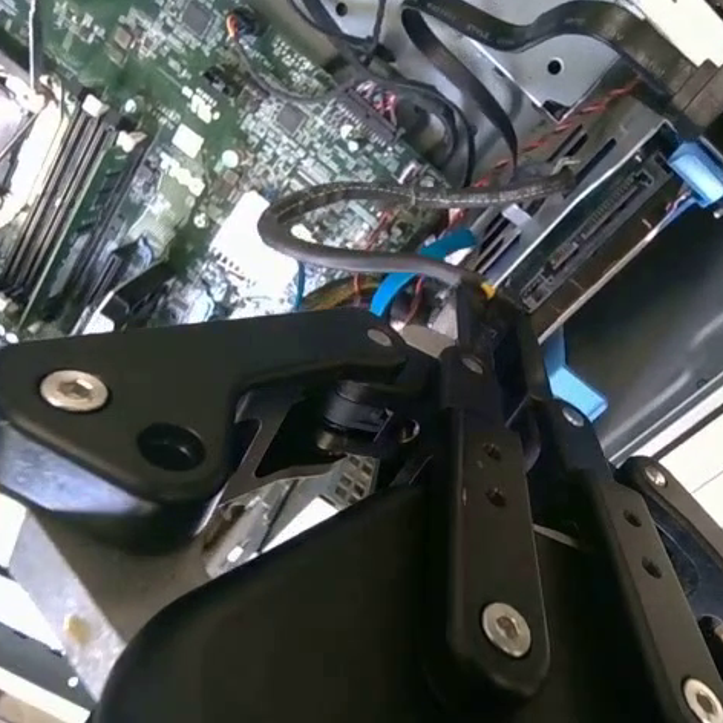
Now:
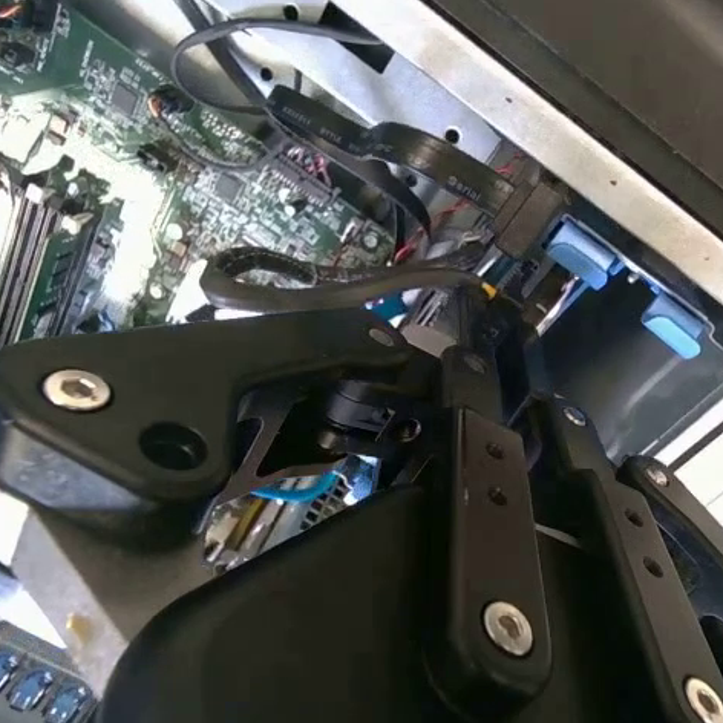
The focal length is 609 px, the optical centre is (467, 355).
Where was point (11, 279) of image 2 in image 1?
[48, 197]
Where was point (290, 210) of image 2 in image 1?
[352, 146]
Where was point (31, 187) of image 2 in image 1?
[89, 99]
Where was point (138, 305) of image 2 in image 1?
[177, 236]
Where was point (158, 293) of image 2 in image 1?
[201, 222]
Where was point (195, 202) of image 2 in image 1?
[253, 132]
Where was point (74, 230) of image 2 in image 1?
[128, 148]
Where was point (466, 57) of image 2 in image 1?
out of view
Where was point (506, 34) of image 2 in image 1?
out of view
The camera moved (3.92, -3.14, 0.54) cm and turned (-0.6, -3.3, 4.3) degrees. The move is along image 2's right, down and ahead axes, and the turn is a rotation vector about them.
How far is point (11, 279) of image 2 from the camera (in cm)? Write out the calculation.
Same point in image 1: (48, 197)
Lens distortion: too large to triangulate
Estimated depth ≈ 33.0 cm
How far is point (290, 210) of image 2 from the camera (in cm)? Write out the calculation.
Same point in image 1: (352, 146)
Lens distortion: small
Corrected for the turn = (352, 146) rotated by (0.6, 3.3, -4.3) degrees = (372, 149)
Disparity in x = 372 − 290 = 82 px
Pixels from centre = 372 − 467 = -95 px
Depth = (focal length × move right − pixels from centre × move ahead) ÷ disparity = (609 × 3.92 − (-95) × 0.54) ÷ 82 = (2387.28 − (-51.3)) ÷ 82 = 2438.58 ÷ 82 = 29.7 cm
